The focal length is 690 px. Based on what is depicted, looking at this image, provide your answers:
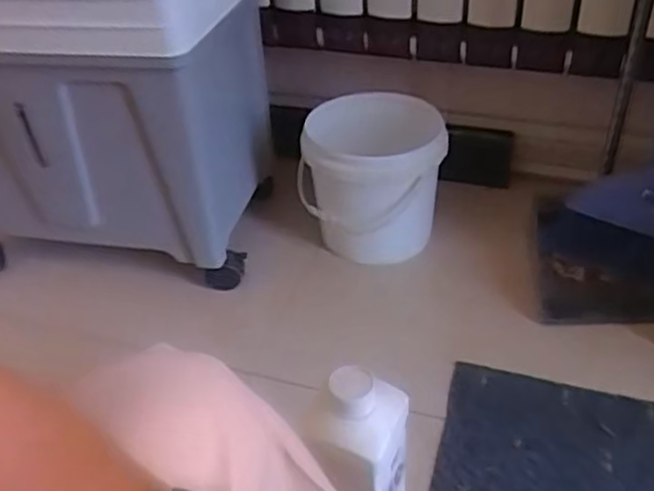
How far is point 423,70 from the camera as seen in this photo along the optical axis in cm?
116.3

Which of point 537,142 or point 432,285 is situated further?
point 537,142

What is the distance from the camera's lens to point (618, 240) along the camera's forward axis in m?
1.005

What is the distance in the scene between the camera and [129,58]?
0.818 metres

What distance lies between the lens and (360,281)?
3.546 feet

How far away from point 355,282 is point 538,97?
45.2 cm

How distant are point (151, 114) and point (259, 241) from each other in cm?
36.2

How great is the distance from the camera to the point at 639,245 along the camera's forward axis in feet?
3.283

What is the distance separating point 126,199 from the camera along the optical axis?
99.2cm

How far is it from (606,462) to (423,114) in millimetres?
563

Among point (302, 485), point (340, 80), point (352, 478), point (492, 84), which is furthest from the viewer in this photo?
point (340, 80)

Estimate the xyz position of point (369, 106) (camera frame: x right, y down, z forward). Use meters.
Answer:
(0.070, -0.227, 1.117)

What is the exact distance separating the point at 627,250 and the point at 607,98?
279 millimetres

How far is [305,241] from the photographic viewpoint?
114.5 centimetres

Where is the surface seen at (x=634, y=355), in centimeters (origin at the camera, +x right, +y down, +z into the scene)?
(41.3, 14.7, 90.3)

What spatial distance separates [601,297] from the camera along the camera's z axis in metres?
1.045

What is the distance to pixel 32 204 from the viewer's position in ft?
3.373

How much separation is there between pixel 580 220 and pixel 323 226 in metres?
0.392

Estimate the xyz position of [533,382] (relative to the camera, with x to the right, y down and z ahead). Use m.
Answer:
(0.271, 0.180, 0.889)

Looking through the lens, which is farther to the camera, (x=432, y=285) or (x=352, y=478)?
(x=432, y=285)

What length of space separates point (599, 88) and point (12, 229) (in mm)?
964

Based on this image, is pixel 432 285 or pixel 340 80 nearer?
pixel 432 285

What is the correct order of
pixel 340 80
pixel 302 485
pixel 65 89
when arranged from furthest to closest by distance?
pixel 340 80
pixel 65 89
pixel 302 485
